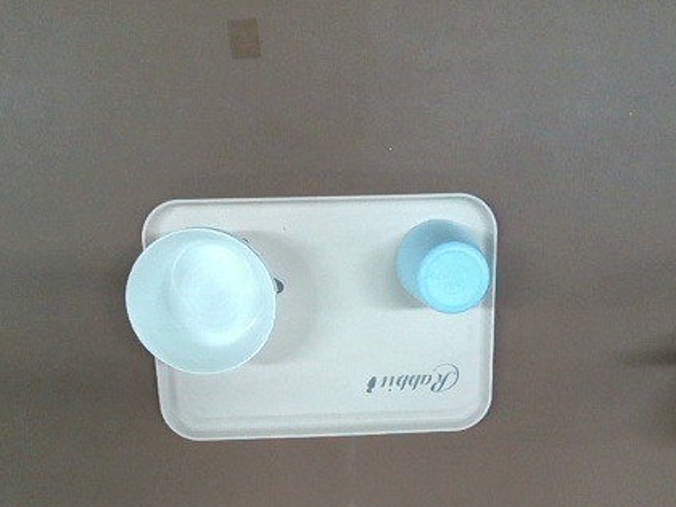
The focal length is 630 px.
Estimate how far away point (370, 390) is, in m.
0.58
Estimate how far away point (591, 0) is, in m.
0.51
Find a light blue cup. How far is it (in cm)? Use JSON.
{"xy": [441, 264], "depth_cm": 46.1}
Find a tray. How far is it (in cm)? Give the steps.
Location: (359, 361)
Opposite edges: (319, 198), (325, 434)
Apparent span = √((325 − 319)² + (434 − 198)²) = 236 px
Real span ≈ 22.0 cm
Distance from the camera = focal length × real span ÷ apparent span = 630 × 22.0 ÷ 236 = 58.7 cm
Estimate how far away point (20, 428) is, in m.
0.58
